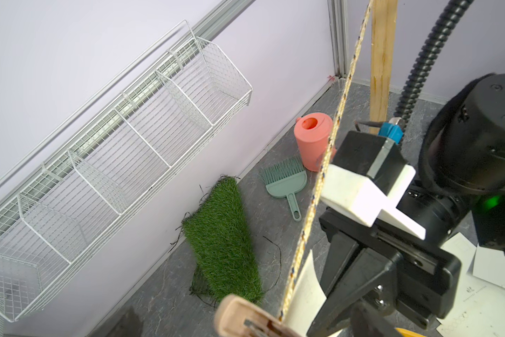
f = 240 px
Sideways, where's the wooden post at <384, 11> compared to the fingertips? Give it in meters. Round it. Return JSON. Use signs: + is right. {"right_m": 0.18}
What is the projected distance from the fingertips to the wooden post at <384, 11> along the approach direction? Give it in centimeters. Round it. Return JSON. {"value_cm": 29}
